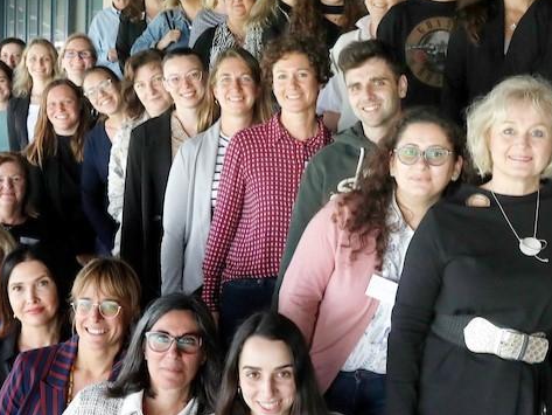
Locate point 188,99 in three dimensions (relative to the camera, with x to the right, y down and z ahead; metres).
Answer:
(-0.33, -0.41, 3.70)

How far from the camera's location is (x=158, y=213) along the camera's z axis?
373 centimetres

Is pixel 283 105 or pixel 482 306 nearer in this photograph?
pixel 482 306

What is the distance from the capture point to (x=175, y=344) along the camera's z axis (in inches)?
101

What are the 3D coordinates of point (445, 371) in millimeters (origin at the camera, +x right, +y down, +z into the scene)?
(406, 391, 2327)

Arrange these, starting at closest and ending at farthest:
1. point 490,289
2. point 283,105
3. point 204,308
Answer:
1. point 490,289
2. point 204,308
3. point 283,105

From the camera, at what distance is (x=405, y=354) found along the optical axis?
7.68 ft

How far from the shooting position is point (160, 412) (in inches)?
103

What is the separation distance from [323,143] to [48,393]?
1.14 meters

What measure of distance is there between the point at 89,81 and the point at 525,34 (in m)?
2.09

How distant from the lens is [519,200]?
7.64ft

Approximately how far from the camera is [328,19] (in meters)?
4.16

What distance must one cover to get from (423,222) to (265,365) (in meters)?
0.52

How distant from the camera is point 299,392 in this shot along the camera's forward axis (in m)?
2.41

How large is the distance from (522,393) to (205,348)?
84cm

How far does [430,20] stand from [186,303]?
151 cm

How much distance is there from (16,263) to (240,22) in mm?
2013

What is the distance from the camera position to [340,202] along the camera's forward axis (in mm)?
2581

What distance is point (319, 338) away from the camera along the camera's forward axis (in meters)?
2.63

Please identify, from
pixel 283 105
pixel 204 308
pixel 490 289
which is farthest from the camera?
pixel 283 105

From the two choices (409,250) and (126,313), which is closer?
(409,250)

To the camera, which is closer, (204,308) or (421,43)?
(204,308)

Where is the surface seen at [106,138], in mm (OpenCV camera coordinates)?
(-724, -297, 4238)
